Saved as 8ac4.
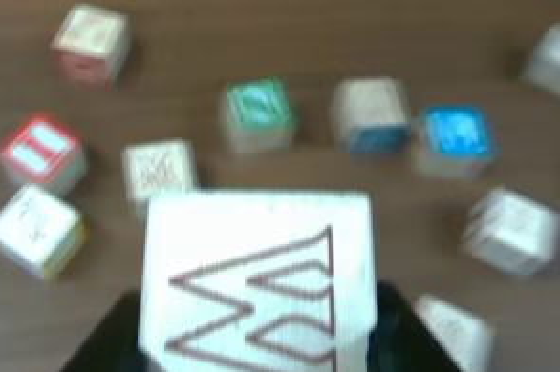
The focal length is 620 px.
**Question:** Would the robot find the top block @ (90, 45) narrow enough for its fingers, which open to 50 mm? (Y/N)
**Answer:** Y.

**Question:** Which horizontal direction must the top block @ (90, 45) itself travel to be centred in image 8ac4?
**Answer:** right

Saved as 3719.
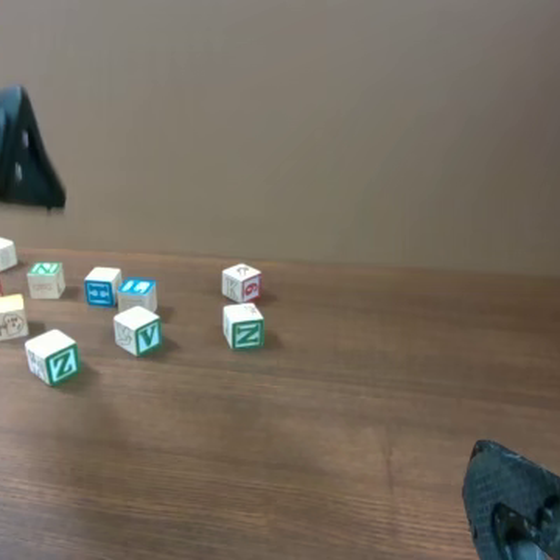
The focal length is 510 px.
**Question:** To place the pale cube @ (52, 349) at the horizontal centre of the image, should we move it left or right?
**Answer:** right

